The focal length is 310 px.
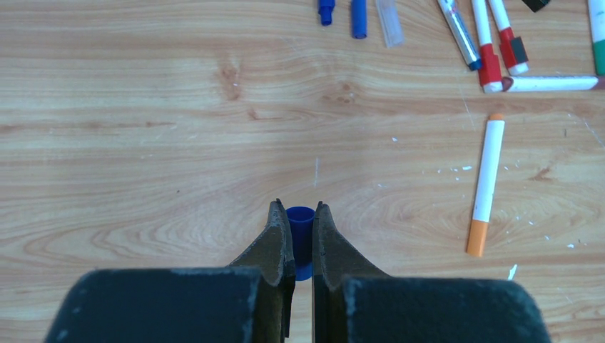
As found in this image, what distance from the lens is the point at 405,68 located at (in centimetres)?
25.8

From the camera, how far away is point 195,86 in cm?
23.2

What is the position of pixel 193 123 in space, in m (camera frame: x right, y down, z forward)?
(-0.086, -0.038, 0.231)

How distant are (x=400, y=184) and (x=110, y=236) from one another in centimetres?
22.5

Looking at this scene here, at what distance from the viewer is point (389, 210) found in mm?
253

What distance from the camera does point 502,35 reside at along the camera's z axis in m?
0.27

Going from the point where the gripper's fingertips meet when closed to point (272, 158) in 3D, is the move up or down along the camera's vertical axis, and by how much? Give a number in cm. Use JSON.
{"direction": "up", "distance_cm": 2.9}

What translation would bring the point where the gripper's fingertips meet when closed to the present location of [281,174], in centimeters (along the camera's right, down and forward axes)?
(-1.9, -1.8, 9.1)

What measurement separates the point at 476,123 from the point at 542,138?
6.8cm

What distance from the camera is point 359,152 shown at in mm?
250

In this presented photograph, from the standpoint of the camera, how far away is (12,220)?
0.696 ft

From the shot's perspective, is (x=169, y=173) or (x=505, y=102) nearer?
(x=169, y=173)

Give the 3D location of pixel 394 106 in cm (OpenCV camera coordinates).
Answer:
(7.2, -5.6, 25.6)

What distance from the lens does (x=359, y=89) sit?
0.825 ft

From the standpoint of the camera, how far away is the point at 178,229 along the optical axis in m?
0.23

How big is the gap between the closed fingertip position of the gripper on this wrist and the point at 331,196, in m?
0.10

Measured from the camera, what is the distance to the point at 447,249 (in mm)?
260

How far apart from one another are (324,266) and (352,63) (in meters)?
0.21

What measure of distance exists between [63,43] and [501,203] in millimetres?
369

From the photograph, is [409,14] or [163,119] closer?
[163,119]

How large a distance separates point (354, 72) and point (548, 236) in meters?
0.23

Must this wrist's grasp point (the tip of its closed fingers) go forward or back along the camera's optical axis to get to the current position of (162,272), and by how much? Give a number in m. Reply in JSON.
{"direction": "back", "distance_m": 0.115}

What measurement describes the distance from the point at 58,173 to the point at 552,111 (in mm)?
410

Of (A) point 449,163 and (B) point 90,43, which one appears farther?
(A) point 449,163

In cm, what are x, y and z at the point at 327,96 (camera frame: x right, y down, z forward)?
(1.6, -6.3, 24.7)
